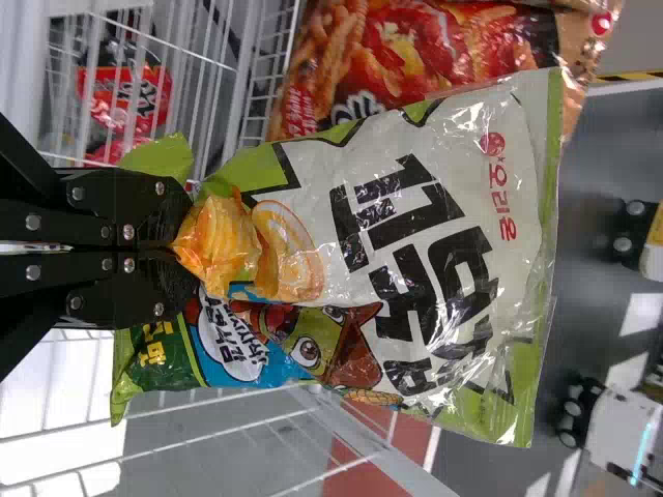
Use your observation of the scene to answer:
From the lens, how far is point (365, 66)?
0.266m

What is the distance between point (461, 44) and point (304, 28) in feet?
0.382

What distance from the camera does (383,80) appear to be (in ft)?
0.856

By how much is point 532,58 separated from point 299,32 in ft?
0.539

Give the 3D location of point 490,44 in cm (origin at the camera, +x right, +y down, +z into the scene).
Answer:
(9.3, -12.2, 24.3)

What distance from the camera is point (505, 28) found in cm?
24.1

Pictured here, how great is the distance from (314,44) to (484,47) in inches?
4.57

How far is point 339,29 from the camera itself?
0.276 m

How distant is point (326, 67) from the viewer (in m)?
0.282

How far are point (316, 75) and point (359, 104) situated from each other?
0.147 ft

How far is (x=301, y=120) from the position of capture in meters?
0.290

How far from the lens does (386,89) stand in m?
0.260

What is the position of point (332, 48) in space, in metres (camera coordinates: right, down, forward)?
(-0.003, -0.137, 0.279)

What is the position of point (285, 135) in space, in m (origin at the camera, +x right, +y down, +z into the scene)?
(-0.036, -0.079, 0.291)

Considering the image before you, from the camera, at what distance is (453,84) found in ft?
0.811

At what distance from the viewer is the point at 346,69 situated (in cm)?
27.3
